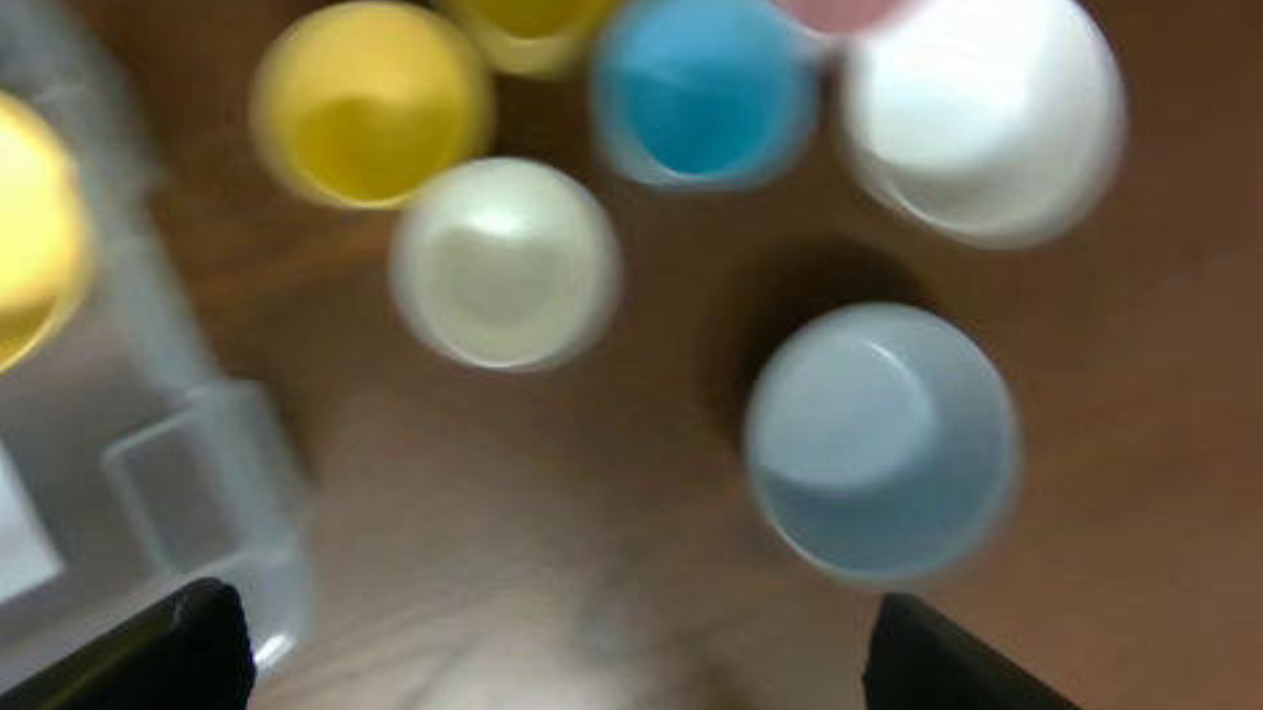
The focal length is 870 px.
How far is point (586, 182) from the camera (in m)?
0.406
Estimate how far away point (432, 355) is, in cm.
40.3
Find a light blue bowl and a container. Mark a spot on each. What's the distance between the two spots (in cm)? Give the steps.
Light blue bowl: at (881, 432), depth ≈ 42.0 cm
Container: at (102, 458), depth ≈ 39.1 cm
Gap in the image plane ≈ 36.6 cm
Depth gap = 42.0 − 39.1 = 2.9 cm
Distance = √(gap in the image plane² + depth gap²) = √(36.6² + 2.9²) = 36.7 cm
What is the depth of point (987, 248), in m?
0.422
